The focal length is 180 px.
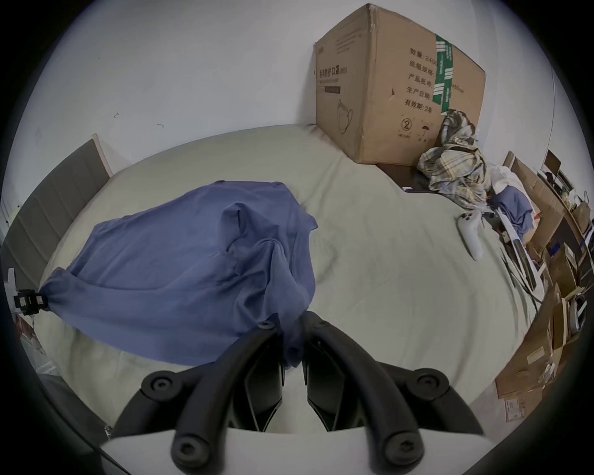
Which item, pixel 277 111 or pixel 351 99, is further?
pixel 277 111

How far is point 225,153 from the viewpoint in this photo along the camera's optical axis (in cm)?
56.8

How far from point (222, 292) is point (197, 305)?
38mm

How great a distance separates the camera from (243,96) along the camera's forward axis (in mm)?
714

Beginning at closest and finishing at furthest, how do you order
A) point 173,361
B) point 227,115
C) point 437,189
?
point 173,361
point 437,189
point 227,115

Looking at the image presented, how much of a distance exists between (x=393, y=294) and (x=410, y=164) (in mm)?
499

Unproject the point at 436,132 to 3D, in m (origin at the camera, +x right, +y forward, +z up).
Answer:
(0.460, 0.389, 0.349)

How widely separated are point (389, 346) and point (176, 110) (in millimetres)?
1271

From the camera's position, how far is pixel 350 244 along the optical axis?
0.267m

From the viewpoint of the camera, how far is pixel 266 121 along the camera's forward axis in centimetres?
84.3

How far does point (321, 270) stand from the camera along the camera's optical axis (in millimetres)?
238

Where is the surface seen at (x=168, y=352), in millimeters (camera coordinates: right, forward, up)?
(-158, 147, -141)

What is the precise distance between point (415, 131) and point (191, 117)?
3.564 feet

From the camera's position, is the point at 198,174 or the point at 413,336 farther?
the point at 198,174

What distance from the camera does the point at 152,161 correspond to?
67.7 cm

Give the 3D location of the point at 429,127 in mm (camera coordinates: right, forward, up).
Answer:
(420, 379, 353)

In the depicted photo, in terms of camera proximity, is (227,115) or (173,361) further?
(227,115)

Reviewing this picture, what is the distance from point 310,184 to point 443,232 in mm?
311

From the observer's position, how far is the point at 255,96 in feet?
2.375

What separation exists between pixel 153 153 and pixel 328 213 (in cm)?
121.3

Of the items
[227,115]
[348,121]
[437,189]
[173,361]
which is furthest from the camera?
[227,115]

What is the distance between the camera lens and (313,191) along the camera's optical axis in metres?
0.362

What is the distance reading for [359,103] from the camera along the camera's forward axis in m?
0.377
